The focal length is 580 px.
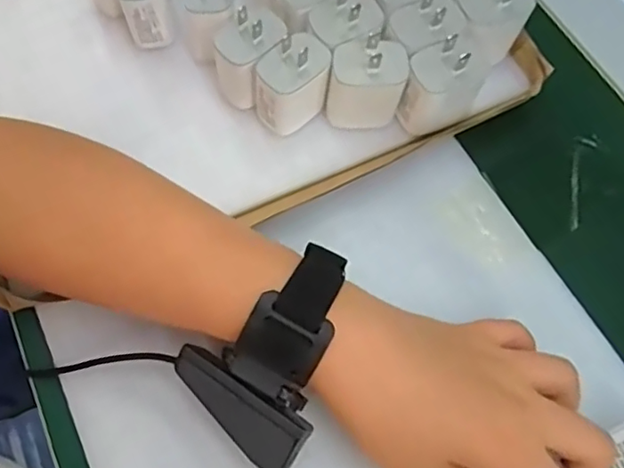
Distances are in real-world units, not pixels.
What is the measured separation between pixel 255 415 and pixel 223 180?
5.41 inches

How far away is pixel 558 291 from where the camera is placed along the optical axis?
34.7 cm

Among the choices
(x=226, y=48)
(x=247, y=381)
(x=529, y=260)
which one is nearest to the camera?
(x=247, y=381)

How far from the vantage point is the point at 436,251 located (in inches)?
14.02

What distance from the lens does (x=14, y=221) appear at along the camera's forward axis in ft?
0.852

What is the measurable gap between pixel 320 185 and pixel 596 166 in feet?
0.567

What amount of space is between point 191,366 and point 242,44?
176 mm

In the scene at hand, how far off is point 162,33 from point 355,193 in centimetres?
16.2

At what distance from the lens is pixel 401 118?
35.2cm

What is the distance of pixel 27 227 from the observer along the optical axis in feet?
0.854

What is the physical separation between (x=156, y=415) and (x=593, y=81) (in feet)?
1.089

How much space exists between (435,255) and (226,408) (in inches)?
6.02

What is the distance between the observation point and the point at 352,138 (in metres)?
0.359

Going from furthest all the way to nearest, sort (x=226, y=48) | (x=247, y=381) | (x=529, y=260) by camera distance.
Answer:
(x=529, y=260)
(x=226, y=48)
(x=247, y=381)

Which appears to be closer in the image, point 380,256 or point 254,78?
point 254,78

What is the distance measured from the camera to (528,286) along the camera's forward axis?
349mm

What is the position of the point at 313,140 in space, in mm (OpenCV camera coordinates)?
(-1, -59, 356)

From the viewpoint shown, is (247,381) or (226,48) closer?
(247,381)

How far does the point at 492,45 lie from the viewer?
342 mm

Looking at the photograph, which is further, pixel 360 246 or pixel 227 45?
pixel 360 246

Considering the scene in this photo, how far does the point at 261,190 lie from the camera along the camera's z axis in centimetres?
34.4

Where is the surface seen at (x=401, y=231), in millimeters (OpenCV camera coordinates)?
(50, -3, 357)

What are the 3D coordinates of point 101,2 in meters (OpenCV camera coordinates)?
(-0.146, -0.161, 0.376)
